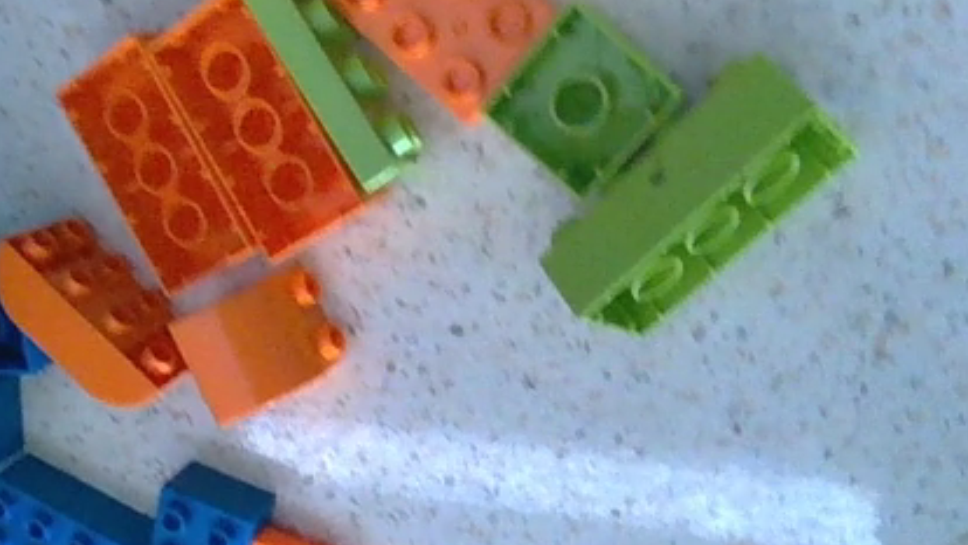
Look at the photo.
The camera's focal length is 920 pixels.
Where should a robot be, left or right of the long lime brick at x=737, y=162, to pull it away from the side edge of the picture it's nearest? -> Left.
With pixel columns counted from the left edge, is the centre column minus the long lime brick at x=737, y=162's column negative or positive? -> Negative.
